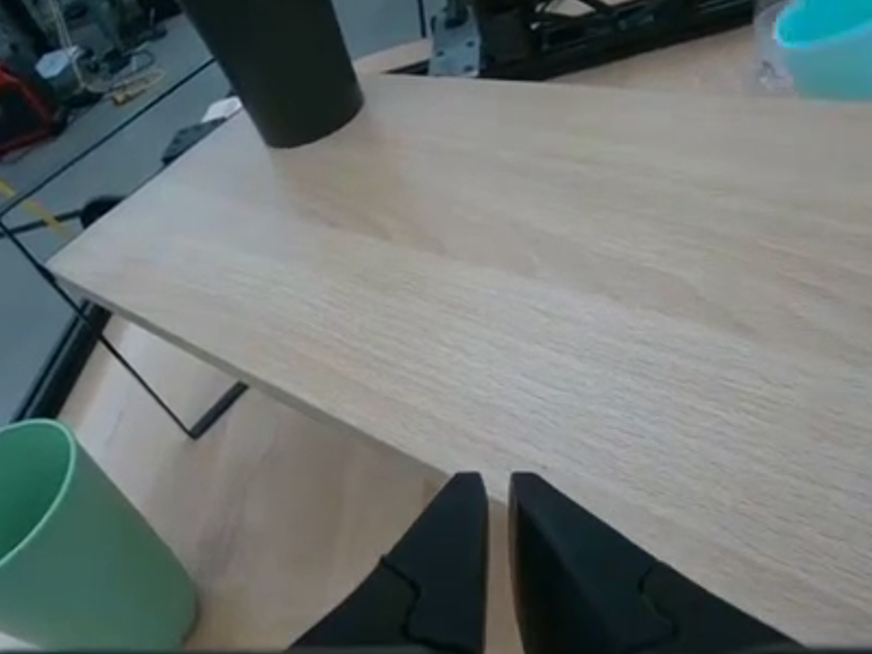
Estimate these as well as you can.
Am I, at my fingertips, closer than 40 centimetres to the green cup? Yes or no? Yes.
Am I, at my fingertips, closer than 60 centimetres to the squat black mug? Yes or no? Yes.
